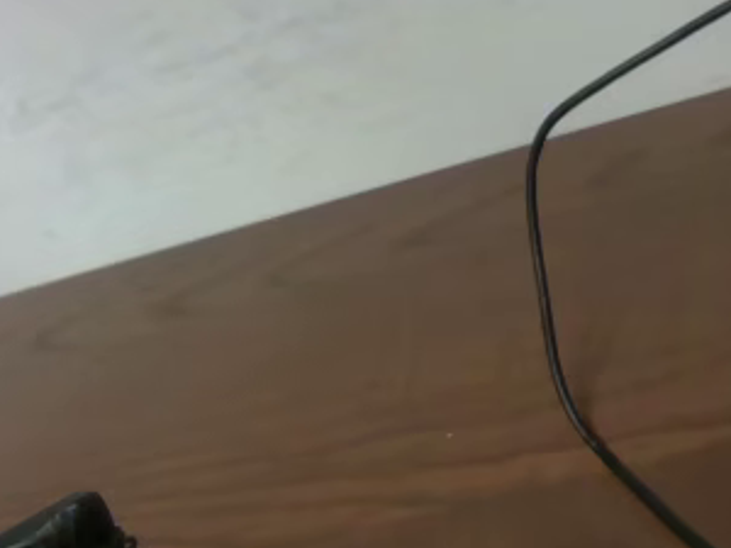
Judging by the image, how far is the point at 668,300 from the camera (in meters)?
0.375

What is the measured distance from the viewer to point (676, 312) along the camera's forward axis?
1.198ft

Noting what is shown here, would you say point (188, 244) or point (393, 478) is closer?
point (393, 478)

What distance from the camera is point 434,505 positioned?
0.332 meters

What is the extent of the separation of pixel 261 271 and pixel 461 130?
0.181 meters

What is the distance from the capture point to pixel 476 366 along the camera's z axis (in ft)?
1.304

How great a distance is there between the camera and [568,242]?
0.458 meters

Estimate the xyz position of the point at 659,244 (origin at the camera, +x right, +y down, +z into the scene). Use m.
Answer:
(0.162, -0.016, 0.417)

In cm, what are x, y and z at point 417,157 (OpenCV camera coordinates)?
(4.2, -9.0, 61.1)

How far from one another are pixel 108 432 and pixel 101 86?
10.84 inches

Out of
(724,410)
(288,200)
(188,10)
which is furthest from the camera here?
(288,200)

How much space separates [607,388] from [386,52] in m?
0.324

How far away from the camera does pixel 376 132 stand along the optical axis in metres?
0.606

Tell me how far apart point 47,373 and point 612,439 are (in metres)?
0.420

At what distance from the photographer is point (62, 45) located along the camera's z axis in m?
0.619

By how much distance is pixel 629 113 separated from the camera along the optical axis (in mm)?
572

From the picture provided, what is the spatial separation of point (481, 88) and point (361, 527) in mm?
346

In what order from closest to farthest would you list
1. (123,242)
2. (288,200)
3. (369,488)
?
(369,488), (288,200), (123,242)

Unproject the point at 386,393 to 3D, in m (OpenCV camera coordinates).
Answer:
(0.012, 0.061, 0.412)

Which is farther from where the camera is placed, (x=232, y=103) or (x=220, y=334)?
(x=232, y=103)

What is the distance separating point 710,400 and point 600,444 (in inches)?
1.96

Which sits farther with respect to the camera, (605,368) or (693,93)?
(693,93)

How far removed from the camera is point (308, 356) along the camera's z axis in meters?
0.470
